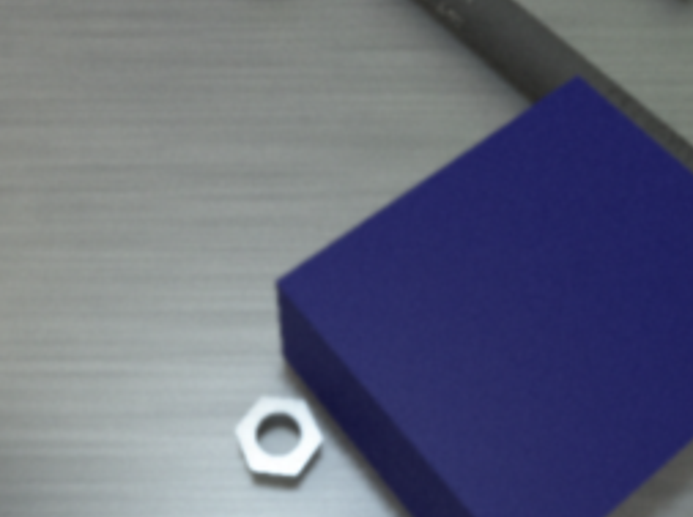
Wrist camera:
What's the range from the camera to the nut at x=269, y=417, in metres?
0.161 metres.
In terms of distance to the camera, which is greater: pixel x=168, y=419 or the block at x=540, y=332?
Pixel x=168, y=419.
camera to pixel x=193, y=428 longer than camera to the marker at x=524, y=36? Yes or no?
No.
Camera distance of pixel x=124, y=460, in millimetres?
161 millimetres.
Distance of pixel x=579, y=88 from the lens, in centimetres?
16.4 centimetres.
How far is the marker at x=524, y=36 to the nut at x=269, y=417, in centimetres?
9.6 centimetres.
